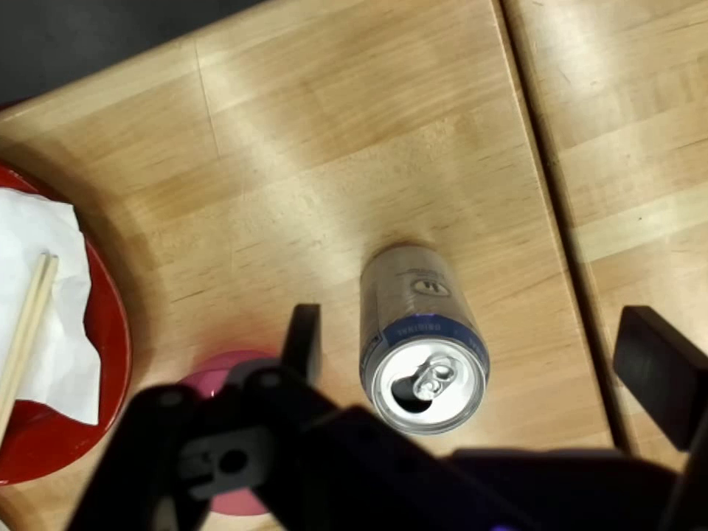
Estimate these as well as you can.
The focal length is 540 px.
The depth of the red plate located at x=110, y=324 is 35.6 centimeters.
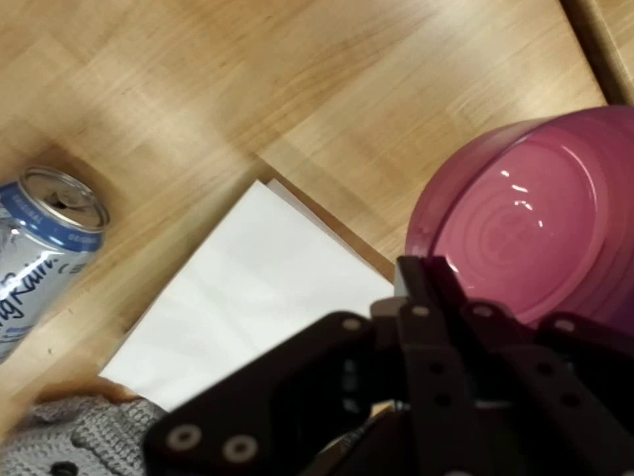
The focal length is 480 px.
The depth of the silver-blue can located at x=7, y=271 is 26.7 centimeters.
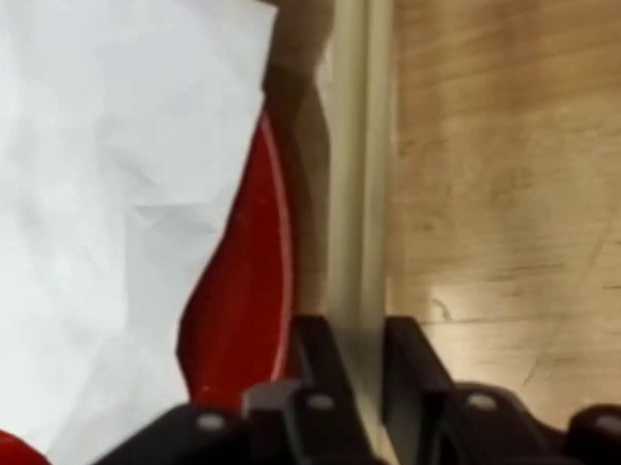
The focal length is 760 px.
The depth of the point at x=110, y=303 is 21.9 centimeters.
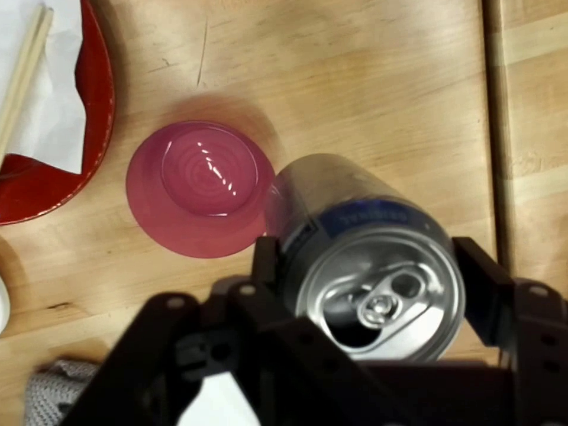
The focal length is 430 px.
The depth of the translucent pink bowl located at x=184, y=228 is 38.1 centimeters.
